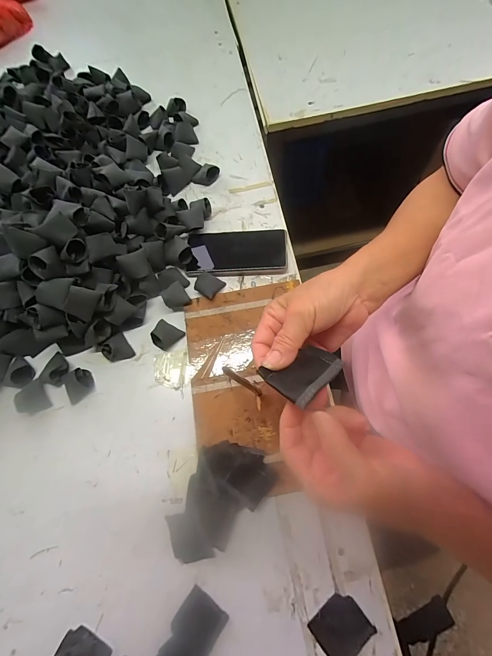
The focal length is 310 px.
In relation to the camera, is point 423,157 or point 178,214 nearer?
point 178,214

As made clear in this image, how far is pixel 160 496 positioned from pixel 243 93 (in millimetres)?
712

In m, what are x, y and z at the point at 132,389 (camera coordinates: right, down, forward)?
(-0.158, 0.082, 0.451)

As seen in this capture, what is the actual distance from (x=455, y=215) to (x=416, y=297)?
0.08 m

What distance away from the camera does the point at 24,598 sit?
1.310 feet

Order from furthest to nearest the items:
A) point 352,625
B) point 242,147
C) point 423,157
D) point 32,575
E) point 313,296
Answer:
point 423,157 > point 242,147 > point 32,575 > point 352,625 > point 313,296

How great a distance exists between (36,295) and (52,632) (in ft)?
1.28

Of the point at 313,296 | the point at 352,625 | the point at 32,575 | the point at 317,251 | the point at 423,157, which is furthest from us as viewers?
the point at 317,251

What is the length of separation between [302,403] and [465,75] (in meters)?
1.05

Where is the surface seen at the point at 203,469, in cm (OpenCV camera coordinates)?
(-4.8, 16.2, 37.8)

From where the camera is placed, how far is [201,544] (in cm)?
38.5

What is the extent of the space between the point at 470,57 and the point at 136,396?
1.10 meters

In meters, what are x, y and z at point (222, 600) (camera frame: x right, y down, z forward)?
(-0.025, 0.301, 0.372)

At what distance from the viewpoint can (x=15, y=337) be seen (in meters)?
0.47

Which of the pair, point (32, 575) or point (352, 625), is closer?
point (352, 625)

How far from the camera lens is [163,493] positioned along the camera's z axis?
0.41 meters

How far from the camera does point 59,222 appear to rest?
0.42 m

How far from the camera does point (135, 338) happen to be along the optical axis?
1.554ft

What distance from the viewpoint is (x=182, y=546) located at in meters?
0.39

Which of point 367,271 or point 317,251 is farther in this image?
point 317,251

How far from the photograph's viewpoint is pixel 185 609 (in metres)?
0.37

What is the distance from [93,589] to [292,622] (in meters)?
0.23

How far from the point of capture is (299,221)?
3.505 ft
